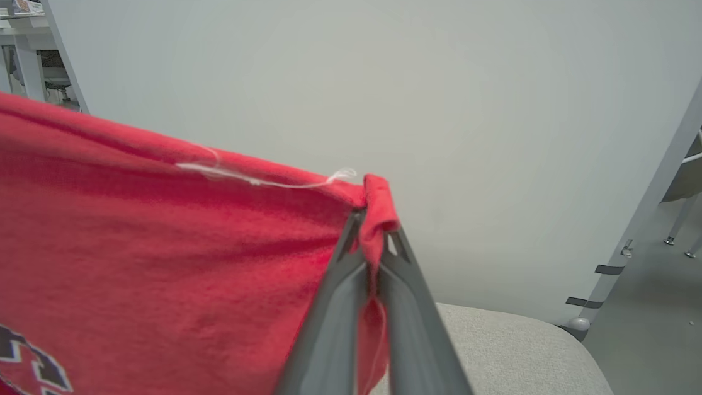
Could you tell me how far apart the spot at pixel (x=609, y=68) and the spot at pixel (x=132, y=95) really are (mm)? 886 mm
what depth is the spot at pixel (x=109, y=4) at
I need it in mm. 580 mm
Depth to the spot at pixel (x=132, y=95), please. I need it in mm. 679 mm
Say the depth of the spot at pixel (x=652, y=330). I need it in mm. 940 mm
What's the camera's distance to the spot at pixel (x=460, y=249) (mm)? 626 mm
